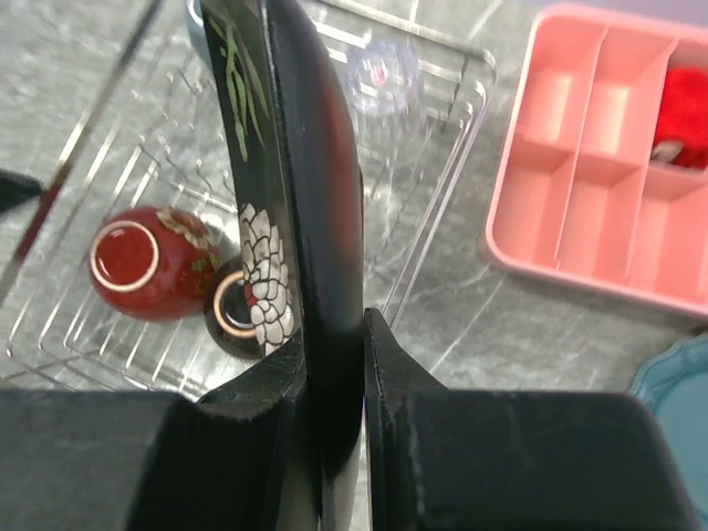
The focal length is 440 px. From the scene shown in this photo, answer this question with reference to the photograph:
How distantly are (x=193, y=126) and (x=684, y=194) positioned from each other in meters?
0.50

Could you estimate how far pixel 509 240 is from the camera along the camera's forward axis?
1.424ft

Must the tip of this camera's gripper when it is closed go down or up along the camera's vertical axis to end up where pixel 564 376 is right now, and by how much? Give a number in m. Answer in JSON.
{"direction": "down", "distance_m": 0.091}

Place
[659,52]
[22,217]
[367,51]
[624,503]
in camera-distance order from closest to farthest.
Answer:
[624,503]
[367,51]
[659,52]
[22,217]

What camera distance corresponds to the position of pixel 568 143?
41.3 centimetres

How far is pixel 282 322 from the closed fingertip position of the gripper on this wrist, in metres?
0.03

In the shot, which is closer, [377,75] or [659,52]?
[377,75]

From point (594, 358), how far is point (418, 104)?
0.29 meters

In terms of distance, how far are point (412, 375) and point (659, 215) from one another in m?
0.45

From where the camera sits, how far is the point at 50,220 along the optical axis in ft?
1.56

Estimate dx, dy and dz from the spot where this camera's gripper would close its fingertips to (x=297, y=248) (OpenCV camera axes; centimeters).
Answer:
(-0.8, -2.1, -6.0)

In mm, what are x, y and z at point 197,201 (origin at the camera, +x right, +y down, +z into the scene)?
(-177, -66, 466)

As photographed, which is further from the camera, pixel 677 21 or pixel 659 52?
pixel 677 21

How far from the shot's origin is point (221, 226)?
0.46 m

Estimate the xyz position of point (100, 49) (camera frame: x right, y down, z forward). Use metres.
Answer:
(-0.305, -0.249, 0.501)

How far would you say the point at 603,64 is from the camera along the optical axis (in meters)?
0.43

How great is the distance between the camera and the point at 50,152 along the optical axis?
0.49 metres

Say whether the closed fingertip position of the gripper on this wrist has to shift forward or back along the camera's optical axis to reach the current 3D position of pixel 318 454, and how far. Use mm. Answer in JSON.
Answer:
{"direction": "back", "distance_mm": 49}

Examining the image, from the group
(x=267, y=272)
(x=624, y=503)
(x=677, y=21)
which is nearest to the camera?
(x=624, y=503)

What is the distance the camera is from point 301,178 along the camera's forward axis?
0.09 meters

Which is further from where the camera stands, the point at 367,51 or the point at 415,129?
the point at 415,129

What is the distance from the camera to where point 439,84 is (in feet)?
1.53

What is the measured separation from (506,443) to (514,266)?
0.34 meters

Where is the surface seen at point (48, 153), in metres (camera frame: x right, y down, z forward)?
(-0.355, -0.124, 0.486)

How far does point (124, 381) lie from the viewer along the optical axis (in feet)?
1.46

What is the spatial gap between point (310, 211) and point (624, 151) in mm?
439

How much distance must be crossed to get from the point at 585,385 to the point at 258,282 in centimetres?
36.7
